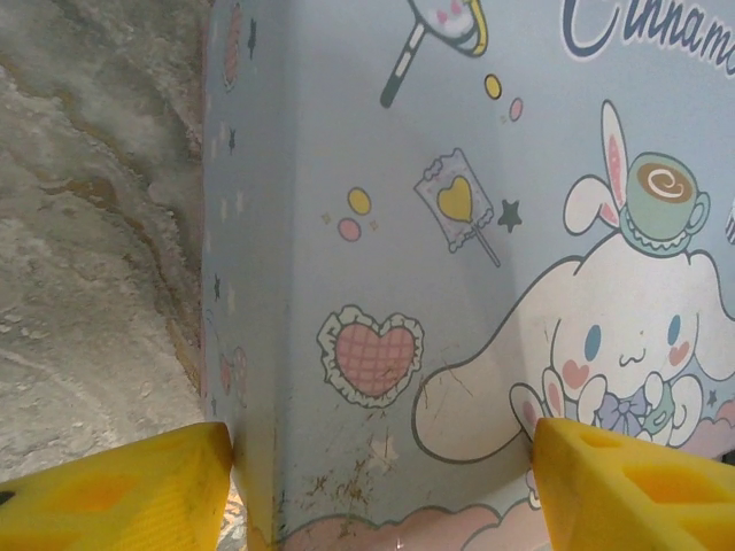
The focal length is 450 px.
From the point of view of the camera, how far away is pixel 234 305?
3.42 inches

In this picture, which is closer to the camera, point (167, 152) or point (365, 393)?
point (365, 393)

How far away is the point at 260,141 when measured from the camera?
0.07 meters

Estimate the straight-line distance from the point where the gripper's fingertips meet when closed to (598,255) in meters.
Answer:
0.06

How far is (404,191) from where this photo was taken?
2.81 inches

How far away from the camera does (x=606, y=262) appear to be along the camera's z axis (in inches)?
3.92

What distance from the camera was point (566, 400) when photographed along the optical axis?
3.91 inches

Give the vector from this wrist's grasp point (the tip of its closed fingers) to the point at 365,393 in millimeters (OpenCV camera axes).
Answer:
(-2, -16, -20)

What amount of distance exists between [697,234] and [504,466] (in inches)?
3.13

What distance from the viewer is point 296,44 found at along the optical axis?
0.06m

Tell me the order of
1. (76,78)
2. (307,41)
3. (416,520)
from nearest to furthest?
(307,41) < (416,520) < (76,78)

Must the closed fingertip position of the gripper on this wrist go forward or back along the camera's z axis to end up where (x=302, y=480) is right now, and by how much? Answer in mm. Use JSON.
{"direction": "back", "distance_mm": 23}

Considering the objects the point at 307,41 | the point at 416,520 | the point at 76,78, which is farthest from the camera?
the point at 76,78

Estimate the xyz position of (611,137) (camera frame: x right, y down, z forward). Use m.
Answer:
(0.050, -0.029, 0.094)

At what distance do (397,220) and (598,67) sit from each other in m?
0.06

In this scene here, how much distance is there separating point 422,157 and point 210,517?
7.6 centimetres

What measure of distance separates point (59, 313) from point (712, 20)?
171 millimetres

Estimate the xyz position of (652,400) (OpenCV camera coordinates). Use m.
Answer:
(0.074, 0.033, 0.117)

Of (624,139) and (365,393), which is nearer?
(365,393)

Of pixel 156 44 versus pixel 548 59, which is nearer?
pixel 548 59

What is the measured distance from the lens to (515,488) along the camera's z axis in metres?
0.09

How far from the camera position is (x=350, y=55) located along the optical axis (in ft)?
0.21

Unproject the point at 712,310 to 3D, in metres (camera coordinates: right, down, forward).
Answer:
(0.095, 0.010, 0.125)

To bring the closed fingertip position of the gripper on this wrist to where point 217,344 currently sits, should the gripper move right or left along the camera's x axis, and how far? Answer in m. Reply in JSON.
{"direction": "left", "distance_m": 0.036}

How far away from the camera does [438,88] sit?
0.07 metres

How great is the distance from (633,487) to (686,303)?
7.5cm
